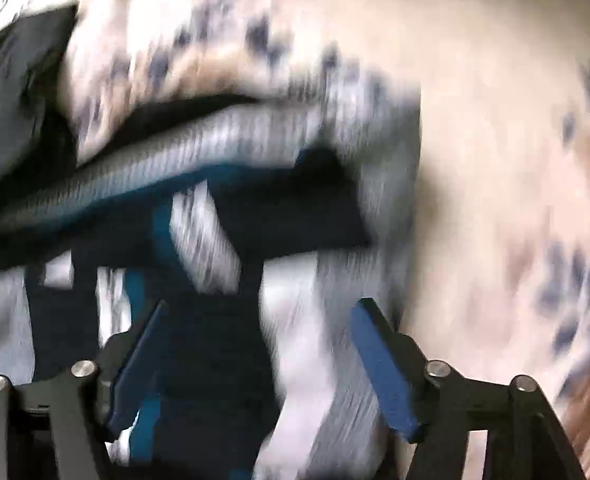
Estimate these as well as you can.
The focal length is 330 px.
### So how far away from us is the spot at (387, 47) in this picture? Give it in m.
0.189 m

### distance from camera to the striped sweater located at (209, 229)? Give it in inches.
6.9 in

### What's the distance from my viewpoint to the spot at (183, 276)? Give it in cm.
17.6 cm

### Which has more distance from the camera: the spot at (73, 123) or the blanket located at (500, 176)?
the spot at (73, 123)

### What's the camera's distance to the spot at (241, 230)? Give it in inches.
6.7 in

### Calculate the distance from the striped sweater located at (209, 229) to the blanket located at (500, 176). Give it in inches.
7.2 in

